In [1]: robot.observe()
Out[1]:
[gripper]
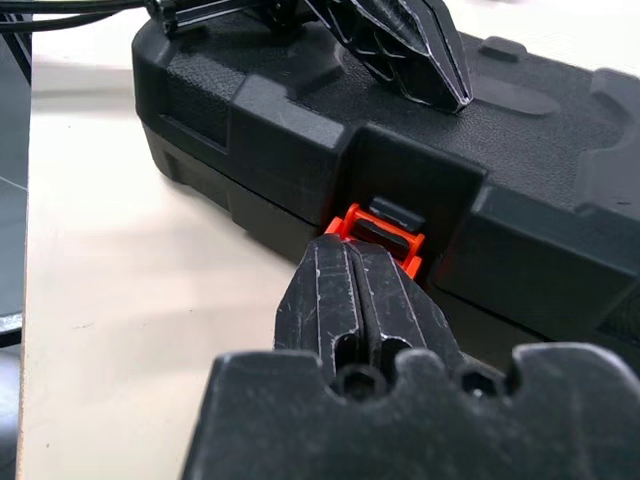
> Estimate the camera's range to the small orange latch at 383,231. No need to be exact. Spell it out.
Eleven centimetres.
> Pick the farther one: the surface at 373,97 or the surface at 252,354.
The surface at 373,97.
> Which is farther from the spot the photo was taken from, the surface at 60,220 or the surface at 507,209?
The surface at 60,220.
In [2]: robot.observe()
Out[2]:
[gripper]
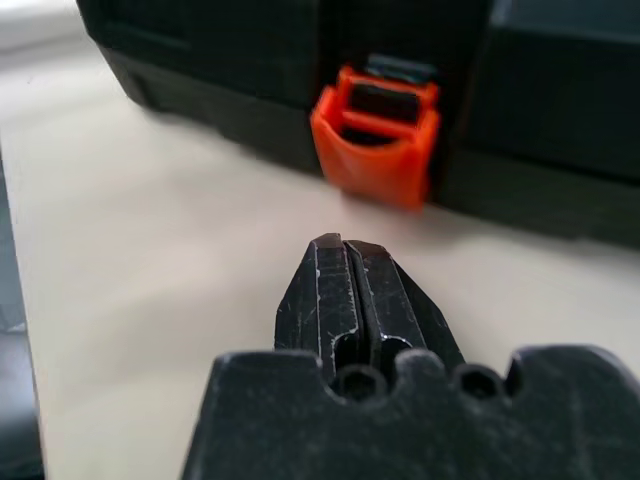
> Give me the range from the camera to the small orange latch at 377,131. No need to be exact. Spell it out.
Ten centimetres.
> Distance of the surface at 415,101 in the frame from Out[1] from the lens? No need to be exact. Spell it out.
Twelve centimetres.
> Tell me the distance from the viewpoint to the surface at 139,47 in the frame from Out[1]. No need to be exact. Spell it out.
Fourteen centimetres.
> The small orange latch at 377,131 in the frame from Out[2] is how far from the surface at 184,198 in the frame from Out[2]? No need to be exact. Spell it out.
Eight centimetres.
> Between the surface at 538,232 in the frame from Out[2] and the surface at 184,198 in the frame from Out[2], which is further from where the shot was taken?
The surface at 184,198 in the frame from Out[2].
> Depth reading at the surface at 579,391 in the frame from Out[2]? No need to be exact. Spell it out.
Five centimetres.
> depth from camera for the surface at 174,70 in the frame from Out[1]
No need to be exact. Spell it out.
Thirteen centimetres.
